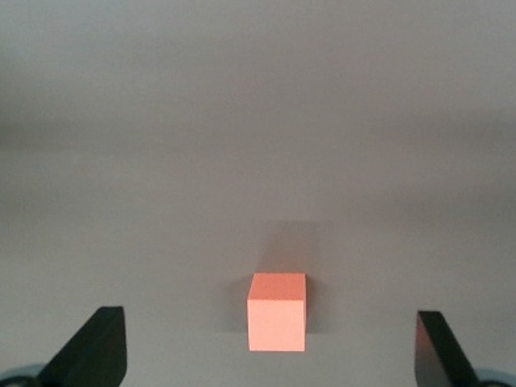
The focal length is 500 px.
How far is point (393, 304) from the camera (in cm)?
58.8
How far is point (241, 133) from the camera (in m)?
0.54
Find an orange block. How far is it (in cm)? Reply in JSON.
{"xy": [277, 294], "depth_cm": 53.9}
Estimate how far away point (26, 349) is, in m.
0.61
